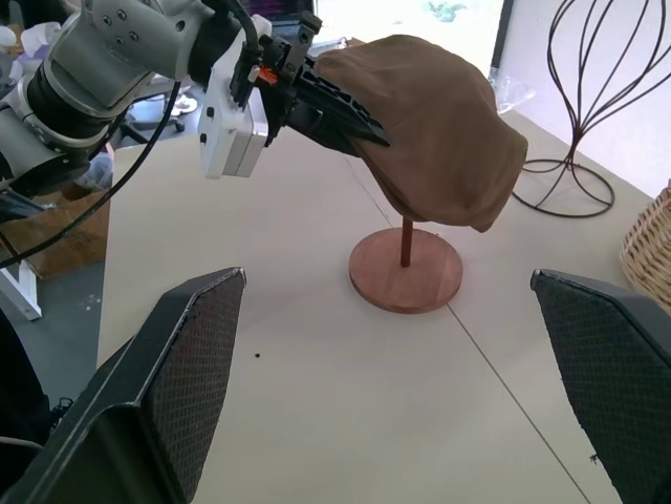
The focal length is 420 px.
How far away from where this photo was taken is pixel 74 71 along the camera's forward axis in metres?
0.28

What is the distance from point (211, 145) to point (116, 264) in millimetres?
374

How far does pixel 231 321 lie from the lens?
94mm

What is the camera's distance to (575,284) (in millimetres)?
85

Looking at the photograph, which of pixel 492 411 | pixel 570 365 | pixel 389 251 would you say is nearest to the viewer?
pixel 570 365

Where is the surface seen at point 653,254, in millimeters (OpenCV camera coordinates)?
(360, 2, 456)

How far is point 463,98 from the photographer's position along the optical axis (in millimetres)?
334

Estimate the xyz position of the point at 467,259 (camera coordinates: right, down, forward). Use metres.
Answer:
(0.179, 0.009, 0.543)

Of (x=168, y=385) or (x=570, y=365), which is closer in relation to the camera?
(x=168, y=385)

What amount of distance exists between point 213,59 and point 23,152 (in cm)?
16.5

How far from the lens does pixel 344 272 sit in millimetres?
527

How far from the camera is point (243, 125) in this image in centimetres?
24.3

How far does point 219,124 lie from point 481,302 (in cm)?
37.3

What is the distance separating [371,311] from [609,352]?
41.1 cm

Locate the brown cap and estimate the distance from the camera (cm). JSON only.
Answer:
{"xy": [434, 137], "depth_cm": 33.4}

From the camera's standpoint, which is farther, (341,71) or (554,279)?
(341,71)

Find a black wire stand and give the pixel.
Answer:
(572, 158)

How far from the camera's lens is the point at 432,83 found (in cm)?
33.1

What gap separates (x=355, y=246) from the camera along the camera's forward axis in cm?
55.0
